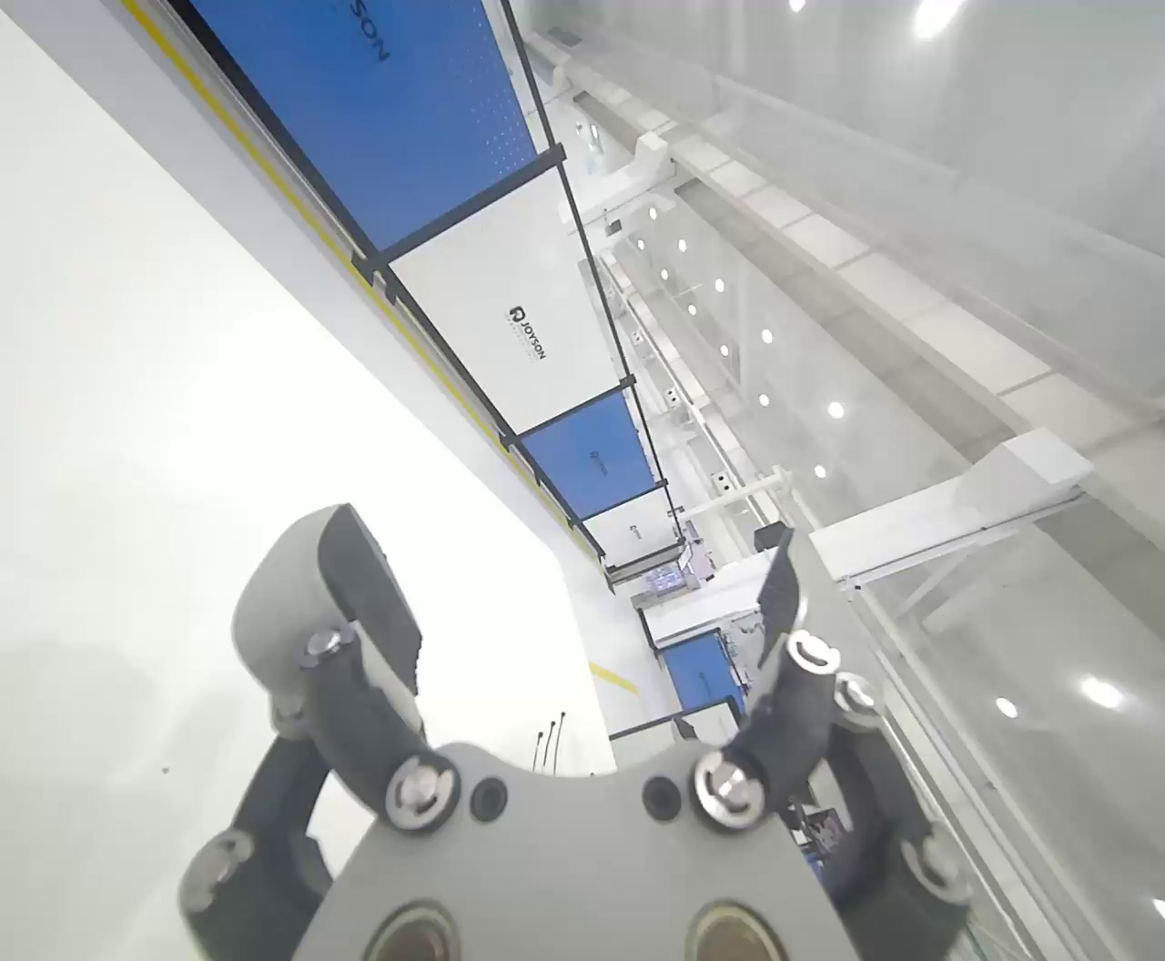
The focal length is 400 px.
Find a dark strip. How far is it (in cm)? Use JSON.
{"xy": [556, 155], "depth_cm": 149.0}
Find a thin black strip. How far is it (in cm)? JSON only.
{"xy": [657, 485], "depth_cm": 285.7}
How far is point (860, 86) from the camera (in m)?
3.127
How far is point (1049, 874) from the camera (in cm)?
324.3
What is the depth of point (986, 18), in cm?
238.9
